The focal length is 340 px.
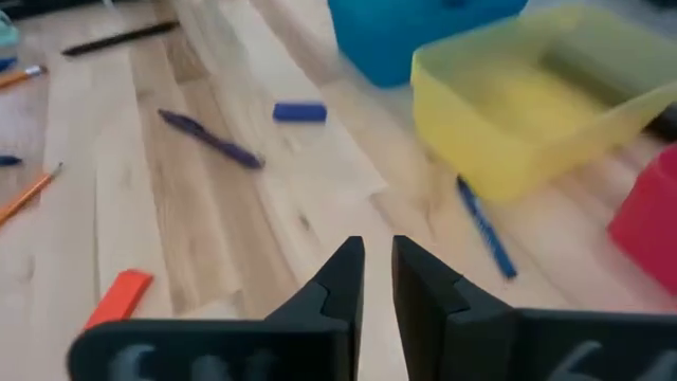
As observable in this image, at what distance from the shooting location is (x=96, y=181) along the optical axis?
299 millimetres

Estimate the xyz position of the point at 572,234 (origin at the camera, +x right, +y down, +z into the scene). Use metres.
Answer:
(0.166, 0.029, 0.246)

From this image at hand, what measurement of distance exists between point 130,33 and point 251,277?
0.411 m

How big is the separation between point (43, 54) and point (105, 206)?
11.94 inches

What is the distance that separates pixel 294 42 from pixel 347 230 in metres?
0.278

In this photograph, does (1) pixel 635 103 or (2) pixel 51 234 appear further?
(2) pixel 51 234

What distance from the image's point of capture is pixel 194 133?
12.93 inches

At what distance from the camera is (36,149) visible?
328 millimetres

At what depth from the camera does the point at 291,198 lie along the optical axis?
10.97 inches

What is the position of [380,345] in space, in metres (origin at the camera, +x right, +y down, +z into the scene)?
(0.022, 0.091, 0.207)

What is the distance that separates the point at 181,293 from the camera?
23.3cm

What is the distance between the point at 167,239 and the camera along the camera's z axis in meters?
0.260

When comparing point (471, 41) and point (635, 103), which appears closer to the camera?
point (635, 103)

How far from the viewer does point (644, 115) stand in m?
0.264

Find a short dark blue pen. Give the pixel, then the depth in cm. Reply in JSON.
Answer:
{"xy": [486, 229], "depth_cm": 25.2}

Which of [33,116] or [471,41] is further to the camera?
[33,116]

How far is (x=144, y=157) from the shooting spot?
1.034ft

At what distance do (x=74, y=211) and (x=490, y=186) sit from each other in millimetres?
334
